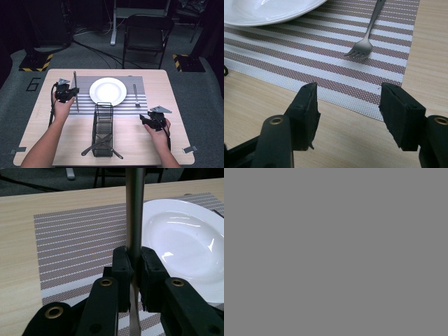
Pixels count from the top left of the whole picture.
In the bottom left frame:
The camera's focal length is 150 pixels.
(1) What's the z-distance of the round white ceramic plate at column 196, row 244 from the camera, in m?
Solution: 0.270m
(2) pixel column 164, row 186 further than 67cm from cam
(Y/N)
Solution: N
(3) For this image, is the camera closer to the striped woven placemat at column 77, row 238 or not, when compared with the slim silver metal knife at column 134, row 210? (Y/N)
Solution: N
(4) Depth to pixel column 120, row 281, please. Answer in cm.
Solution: 7.7cm
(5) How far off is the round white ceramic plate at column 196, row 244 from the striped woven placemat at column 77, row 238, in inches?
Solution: 8.4in
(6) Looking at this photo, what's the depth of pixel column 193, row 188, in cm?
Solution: 41.5cm
